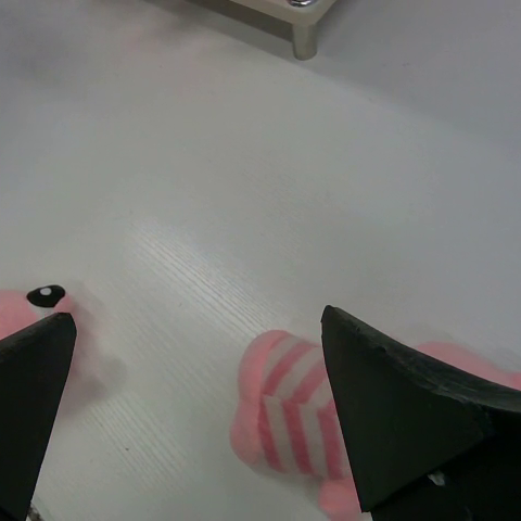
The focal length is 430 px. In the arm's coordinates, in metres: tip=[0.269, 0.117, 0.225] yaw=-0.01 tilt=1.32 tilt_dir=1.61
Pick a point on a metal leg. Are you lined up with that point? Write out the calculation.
Metal leg: pixel (304, 35)
Going straight down, the gripper lands at: (251, 382)
Gap right in the picture ~ 0.066 m
Gap up in the picture ~ 0.322 m
Picture right, in the arm's axes = (cos(yaw), sin(yaw)) = (cos(-0.01), sin(-0.01)) = (1.000, -0.010)
Picture up, in the arm's axes = (-sin(yaw), cos(yaw)) = (0.010, 1.000)
Move = gap right * picture right + gap up * picture up = 0.066 * (1.000, -0.010) + 0.322 * (0.010, 1.000) = (0.069, 0.321) m
New position = tip + move = (0.269, 0.117) + (0.069, 0.321) = (0.338, 0.438) m
Distance to move = sqrt(0.069**2 + 0.321**2) = 0.328 m
Lined up (within 0.02 m)? 0.328 >= 0.02, so no
